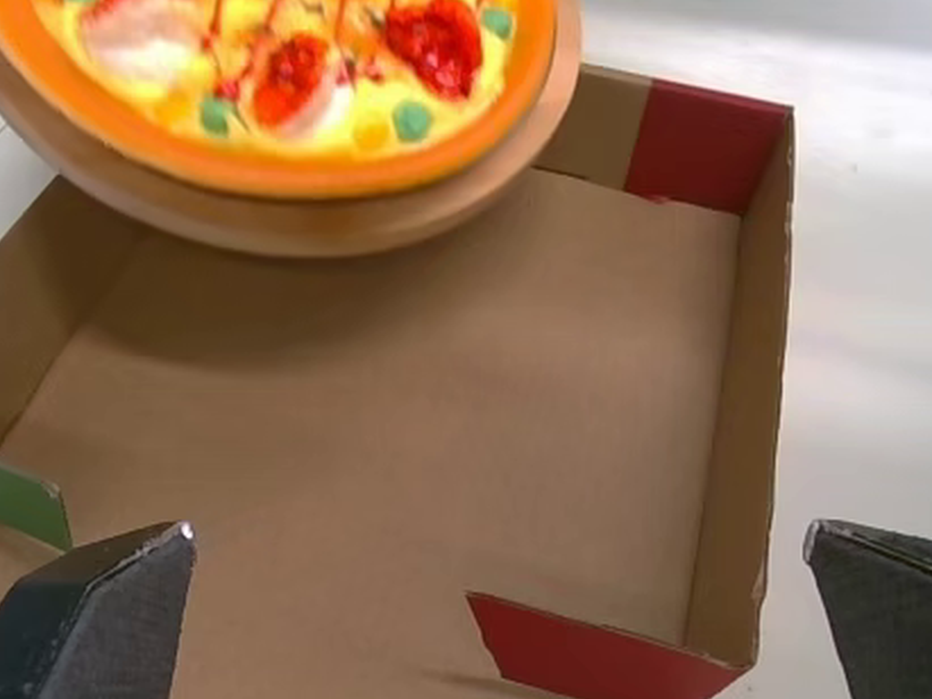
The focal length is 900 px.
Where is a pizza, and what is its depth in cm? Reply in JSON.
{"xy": [293, 44], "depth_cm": 24.3}
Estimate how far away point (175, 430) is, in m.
0.262
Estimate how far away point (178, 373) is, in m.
0.275
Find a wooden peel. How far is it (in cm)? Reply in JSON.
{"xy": [277, 228], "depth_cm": 23.6}
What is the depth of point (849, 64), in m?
0.406
